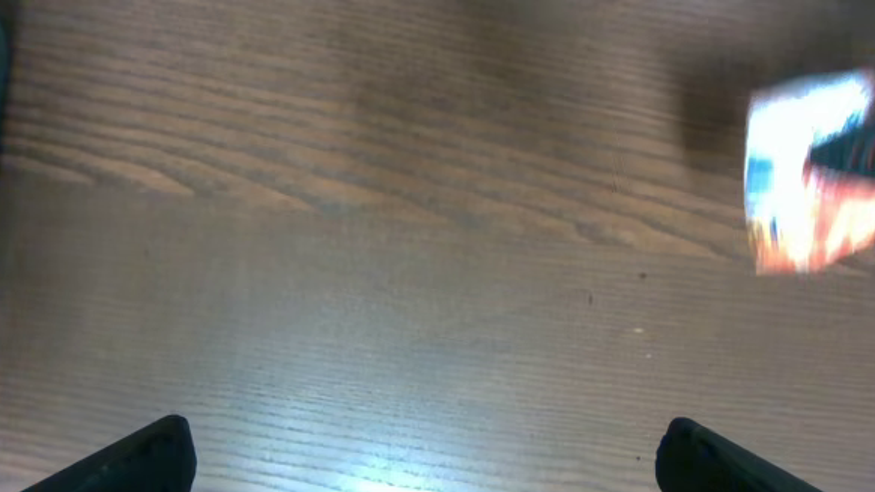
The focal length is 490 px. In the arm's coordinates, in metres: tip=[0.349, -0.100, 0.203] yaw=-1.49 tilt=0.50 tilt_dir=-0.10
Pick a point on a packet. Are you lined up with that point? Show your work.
Packet: pixel (815, 205)
Spot straight below the gripper: (390, 338)
Offset right in the picture ≈ 0.203 m
Offset up in the picture ≈ 0.072 m
Picture right, in the arm's axes = (cos(yaw), sin(yaw)) = (cos(-1.49), sin(-1.49)) = (0.081, -0.997)
Picture up, in the arm's axes = (-sin(yaw), cos(yaw)) = (0.997, 0.081)
Move = offset right * picture right + offset up * picture up = 0.203 * (0.081, -0.997) + 0.072 * (0.997, 0.081) = (0.088, -0.197) m
New position = tip + move = (0.349, -0.100) + (0.088, -0.197) = (0.437, -0.297) m
Distance to move = sqrt(0.088^2 + (-0.197)^2) = 0.216 m
Lined up (within 0.02 m)? 0.216 >= 0.02, so no
